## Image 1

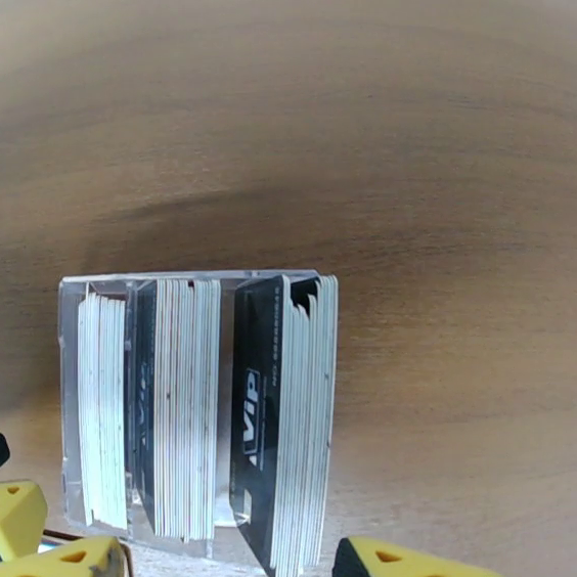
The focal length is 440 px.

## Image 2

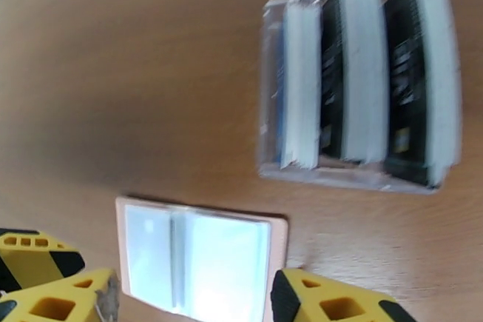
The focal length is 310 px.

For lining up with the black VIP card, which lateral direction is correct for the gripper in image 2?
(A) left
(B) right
(B)

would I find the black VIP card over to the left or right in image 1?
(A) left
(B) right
(A)

